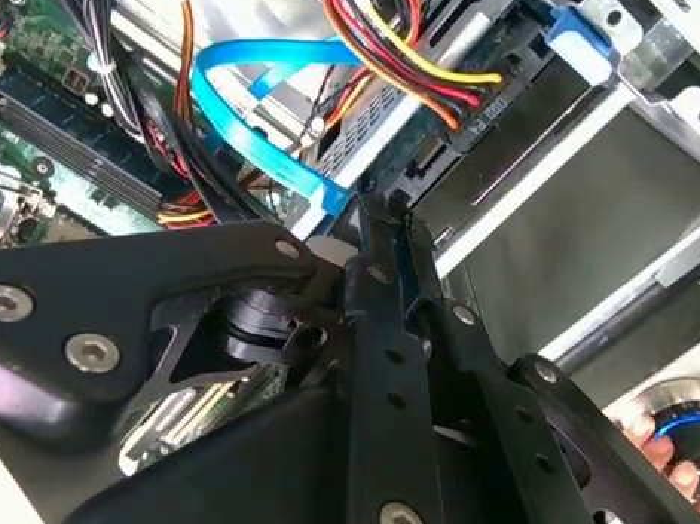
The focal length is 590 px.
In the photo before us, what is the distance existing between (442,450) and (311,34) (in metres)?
0.248

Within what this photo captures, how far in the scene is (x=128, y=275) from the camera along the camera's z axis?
8.4cm

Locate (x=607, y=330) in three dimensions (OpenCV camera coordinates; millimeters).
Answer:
(74, 20, 170)

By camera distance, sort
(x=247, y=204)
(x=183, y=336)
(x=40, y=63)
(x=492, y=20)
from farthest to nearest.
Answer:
1. (x=40, y=63)
2. (x=247, y=204)
3. (x=492, y=20)
4. (x=183, y=336)

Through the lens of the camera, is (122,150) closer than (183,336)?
No

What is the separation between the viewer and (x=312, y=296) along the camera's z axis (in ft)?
0.373

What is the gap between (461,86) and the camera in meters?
0.149

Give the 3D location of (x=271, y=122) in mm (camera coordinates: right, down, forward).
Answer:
(-41, -73, 309)

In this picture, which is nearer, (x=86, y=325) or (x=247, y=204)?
(x=86, y=325)

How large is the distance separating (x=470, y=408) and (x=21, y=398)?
66mm

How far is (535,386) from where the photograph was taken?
112 mm

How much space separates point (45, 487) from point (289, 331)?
0.173ft

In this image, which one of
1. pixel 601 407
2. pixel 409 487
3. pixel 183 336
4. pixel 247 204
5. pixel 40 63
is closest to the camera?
pixel 409 487

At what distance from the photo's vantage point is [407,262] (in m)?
0.141

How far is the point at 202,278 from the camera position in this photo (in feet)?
0.302

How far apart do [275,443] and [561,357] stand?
0.420 ft

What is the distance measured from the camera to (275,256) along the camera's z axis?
10.9cm

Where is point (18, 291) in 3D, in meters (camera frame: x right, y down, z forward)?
(-0.041, 0.004, 0.072)

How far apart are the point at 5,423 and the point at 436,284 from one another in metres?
0.092

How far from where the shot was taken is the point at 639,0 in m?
0.138

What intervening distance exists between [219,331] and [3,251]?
40mm

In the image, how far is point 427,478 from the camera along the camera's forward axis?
0.070m

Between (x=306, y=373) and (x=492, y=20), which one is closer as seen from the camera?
(x=306, y=373)
